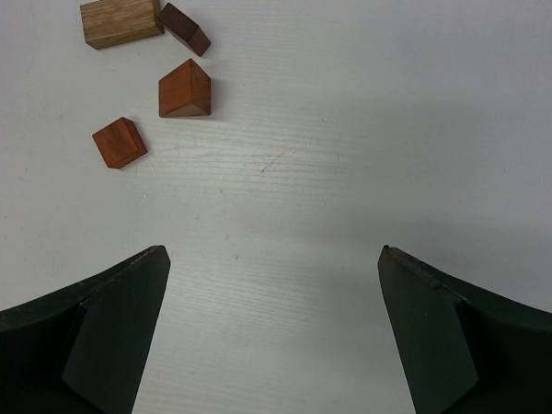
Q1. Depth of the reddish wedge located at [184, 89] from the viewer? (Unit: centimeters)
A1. The depth is 24.5 cm.

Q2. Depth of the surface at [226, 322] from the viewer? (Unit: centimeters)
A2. The depth is 27.8 cm.

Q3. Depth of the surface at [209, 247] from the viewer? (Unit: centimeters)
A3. The depth is 27.8 cm.

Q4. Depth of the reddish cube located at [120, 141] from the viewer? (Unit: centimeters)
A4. The depth is 26.9 cm.

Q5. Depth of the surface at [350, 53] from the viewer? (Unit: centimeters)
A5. The depth is 26.1 cm.

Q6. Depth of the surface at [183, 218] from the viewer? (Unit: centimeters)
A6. The depth is 27.9 cm.

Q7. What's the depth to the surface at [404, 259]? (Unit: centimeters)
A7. Around 12.2 cm.

